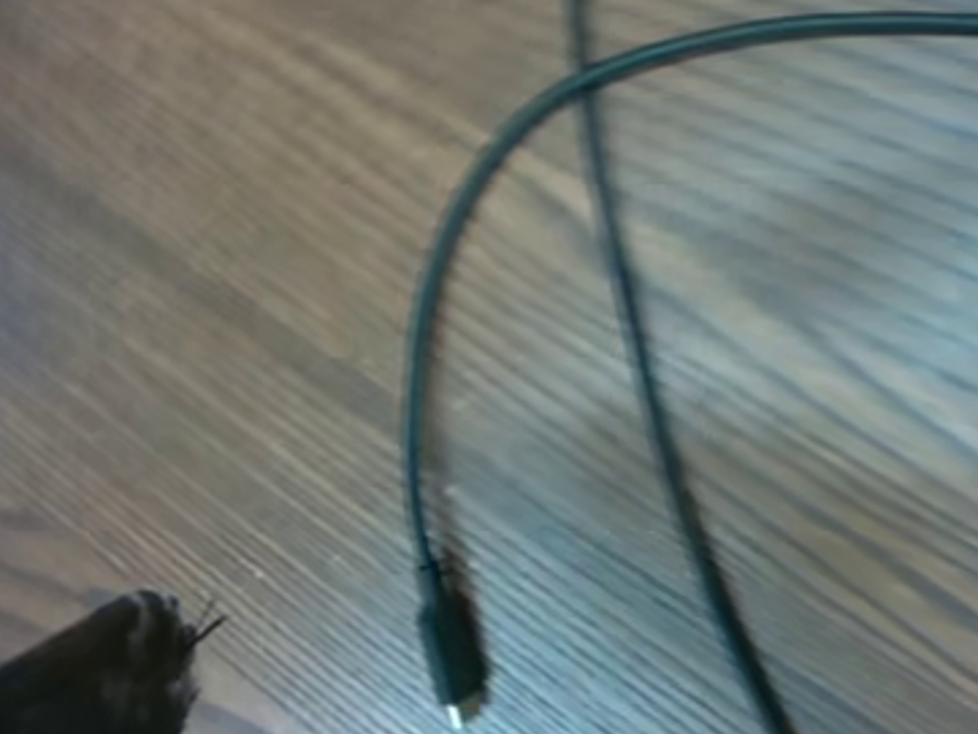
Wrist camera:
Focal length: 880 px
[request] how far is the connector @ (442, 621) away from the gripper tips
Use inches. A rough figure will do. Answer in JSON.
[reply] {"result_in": 5}
